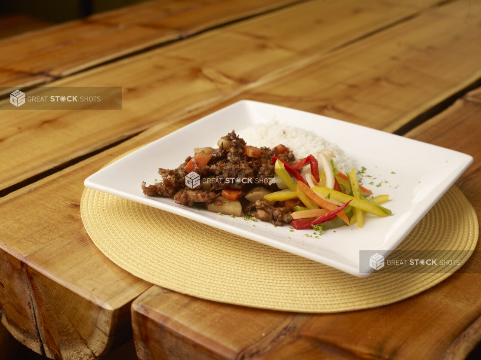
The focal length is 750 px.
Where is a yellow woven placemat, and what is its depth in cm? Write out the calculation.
Pixel: (262, 264)
Endpoints: (97, 246), (458, 266)
Apparent size = √((458 − 97)² + (266 − 246)²) = 362 px
Real size ≈ 31.5 cm
Depth = focal length × real size ÷ apparent size = 750 × 31.5 ÷ 362 = 65.3 cm
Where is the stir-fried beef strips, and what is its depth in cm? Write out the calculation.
Pixel: (227, 177)
Endpoints: (142, 183), (293, 160)
Apparent size = √((293 − 142)² + (183 − 160)²) = 153 px
Real size ≈ 14.8 cm
Depth = focal length × real size ÷ apparent size = 750 × 14.8 ÷ 153 = 72.5 cm
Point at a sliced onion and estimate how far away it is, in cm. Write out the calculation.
Pixel: (326, 169)
Endpoints: (321, 151), (333, 188)
Apparent size = √((333 − 321)² + (188 − 151)²) = 39 px
Real size ≈ 3.8 cm
Depth = focal length × real size ÷ apparent size = 750 × 3.8 ÷ 39 = 73.1 cm
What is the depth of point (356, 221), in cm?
69.3
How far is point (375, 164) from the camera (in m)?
0.81
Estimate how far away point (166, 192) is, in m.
0.71
